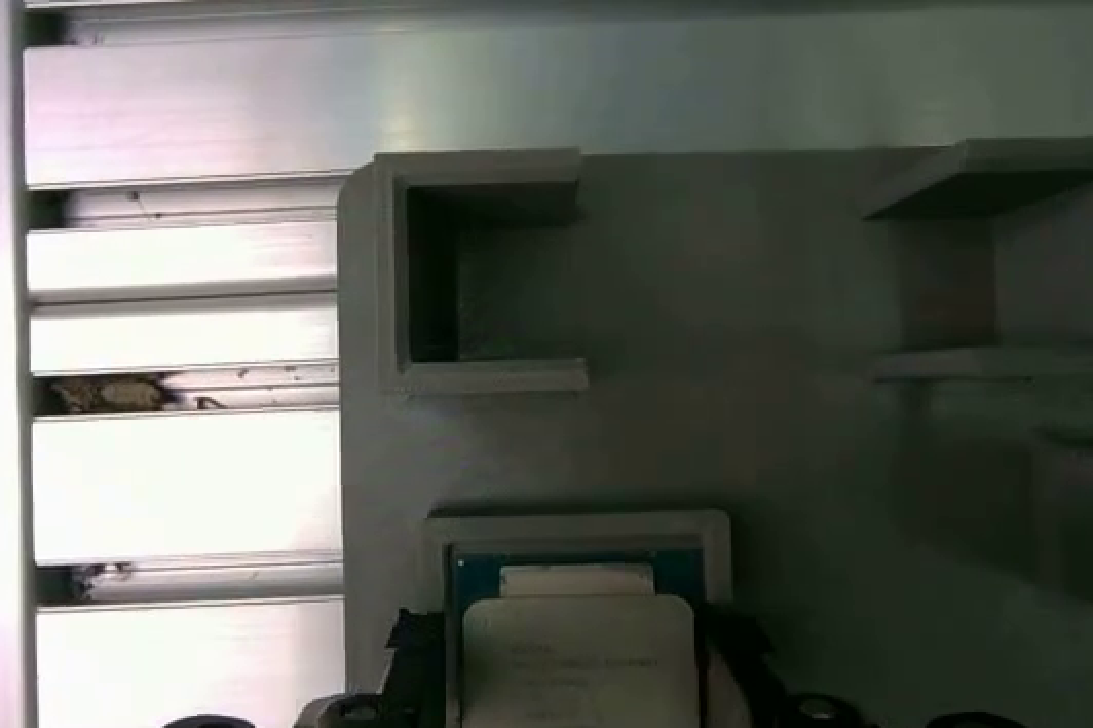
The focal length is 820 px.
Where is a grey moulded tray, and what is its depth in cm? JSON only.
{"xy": [1034, 247], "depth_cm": 15.2}
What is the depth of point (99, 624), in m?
0.17
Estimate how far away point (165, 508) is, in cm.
17.0
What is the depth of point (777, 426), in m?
0.17
